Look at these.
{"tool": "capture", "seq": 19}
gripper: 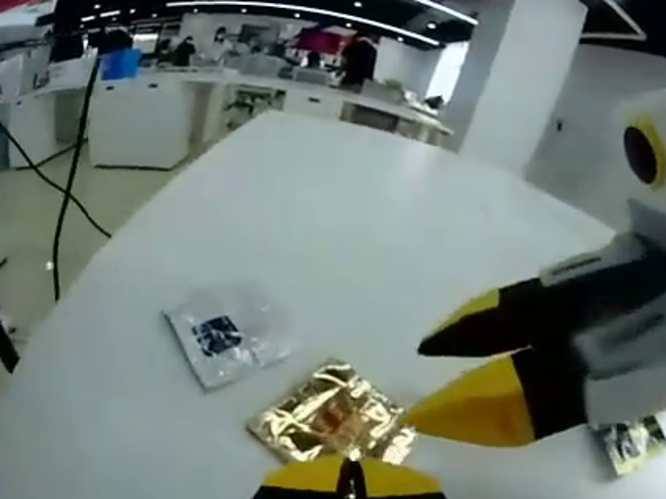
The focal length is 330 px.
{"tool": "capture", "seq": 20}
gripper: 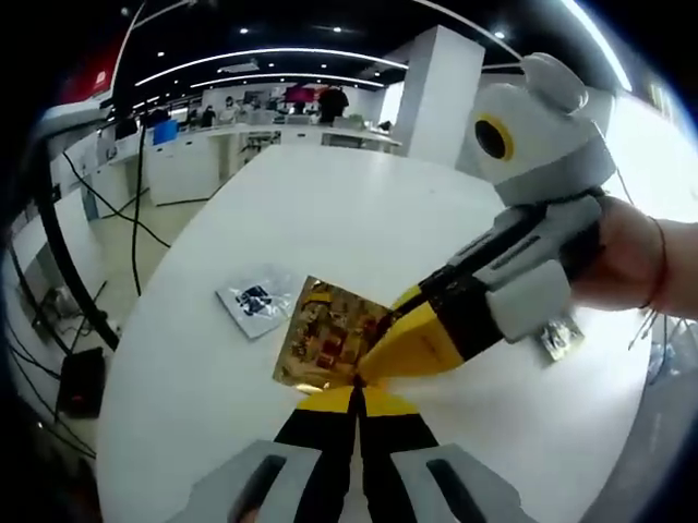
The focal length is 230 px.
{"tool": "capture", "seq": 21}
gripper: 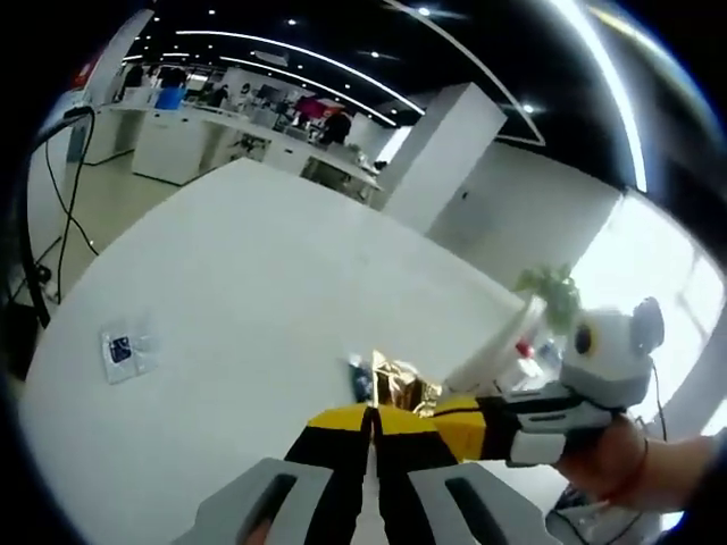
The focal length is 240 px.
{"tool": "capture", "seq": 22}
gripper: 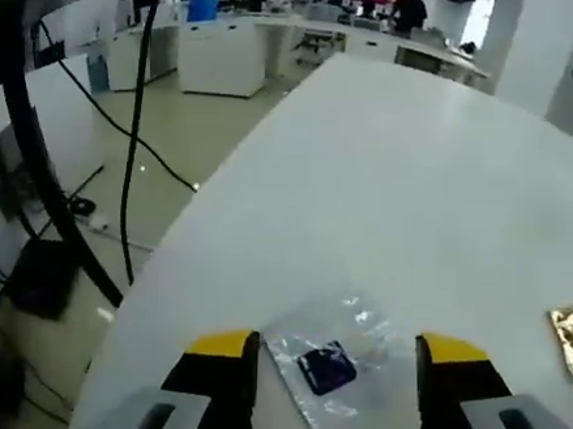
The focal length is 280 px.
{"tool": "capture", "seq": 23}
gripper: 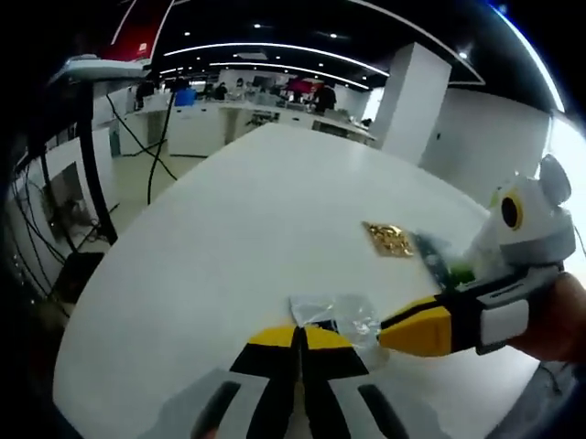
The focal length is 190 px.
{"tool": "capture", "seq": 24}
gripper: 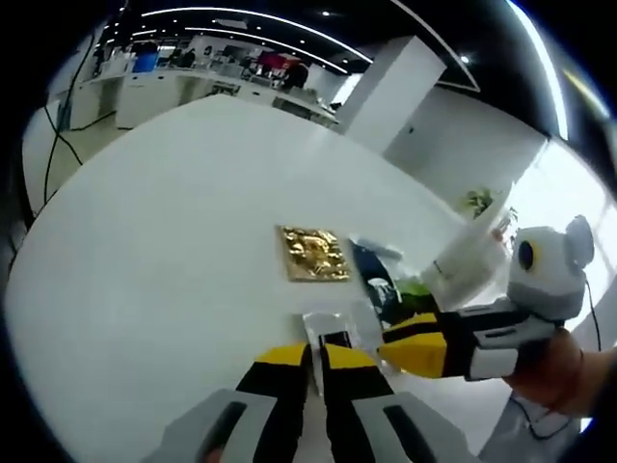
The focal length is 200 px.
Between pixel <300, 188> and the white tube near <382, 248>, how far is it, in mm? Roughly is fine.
136

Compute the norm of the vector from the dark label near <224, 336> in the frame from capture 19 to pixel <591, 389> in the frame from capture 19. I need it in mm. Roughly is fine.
173

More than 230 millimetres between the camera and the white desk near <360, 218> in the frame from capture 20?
yep

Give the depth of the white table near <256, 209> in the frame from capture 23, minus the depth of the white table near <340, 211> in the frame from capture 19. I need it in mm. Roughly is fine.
-129

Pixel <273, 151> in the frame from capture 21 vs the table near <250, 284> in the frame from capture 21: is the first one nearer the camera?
nope

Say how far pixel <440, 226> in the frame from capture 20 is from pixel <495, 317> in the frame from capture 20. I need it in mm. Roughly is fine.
287

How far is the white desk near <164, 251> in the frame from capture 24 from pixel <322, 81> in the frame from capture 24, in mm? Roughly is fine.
5394

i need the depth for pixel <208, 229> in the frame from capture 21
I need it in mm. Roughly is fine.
312

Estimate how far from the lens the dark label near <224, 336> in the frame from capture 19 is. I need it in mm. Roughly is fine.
174

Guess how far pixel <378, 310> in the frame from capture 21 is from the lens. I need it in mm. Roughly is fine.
403

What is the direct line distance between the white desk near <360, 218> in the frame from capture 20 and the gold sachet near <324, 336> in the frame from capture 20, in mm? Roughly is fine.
221

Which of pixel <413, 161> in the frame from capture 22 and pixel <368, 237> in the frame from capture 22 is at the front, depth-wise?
pixel <368, 237> in the frame from capture 22

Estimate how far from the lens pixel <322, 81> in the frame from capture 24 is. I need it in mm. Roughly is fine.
3659

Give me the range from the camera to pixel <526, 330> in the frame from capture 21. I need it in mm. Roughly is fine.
241

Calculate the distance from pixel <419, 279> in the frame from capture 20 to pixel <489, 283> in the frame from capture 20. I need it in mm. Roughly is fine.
141

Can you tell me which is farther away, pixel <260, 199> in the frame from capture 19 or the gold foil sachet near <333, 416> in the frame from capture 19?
pixel <260, 199> in the frame from capture 19

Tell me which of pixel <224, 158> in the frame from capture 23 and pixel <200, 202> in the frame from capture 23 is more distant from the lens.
pixel <224, 158> in the frame from capture 23

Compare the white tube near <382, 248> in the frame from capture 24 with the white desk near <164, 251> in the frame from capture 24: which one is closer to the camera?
white desk

